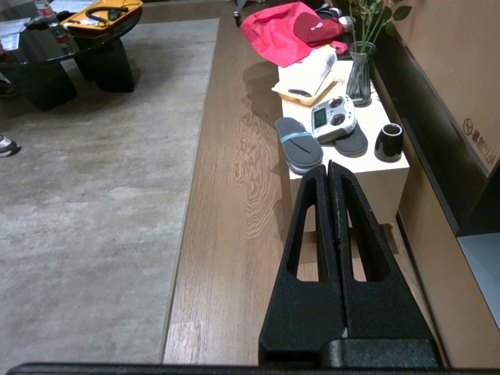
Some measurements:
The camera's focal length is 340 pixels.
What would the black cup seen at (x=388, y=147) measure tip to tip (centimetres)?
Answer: 12.3cm
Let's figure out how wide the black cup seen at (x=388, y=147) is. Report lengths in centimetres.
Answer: 8.6cm
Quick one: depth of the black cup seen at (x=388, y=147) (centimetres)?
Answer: 106.9cm
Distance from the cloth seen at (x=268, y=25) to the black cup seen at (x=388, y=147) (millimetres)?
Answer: 959mm
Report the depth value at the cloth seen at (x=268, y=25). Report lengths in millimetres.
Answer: 1627mm
